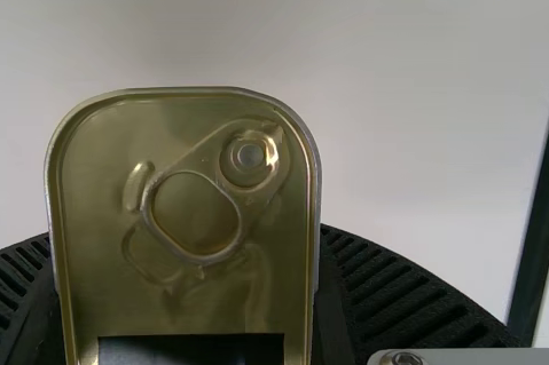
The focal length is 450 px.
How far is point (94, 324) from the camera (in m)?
0.092
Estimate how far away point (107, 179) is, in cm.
8.8
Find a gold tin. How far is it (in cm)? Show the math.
Position in the image: (182, 190)
Edges: (57, 284), (314, 284)
Apparent size = 314 - 57 = 257 px
Real size ≈ 5.1 cm
Distance from the camera = focal length × real size / apparent size = 450 × 5.1 / 257 = 8.9 cm
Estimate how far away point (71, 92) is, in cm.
25.5
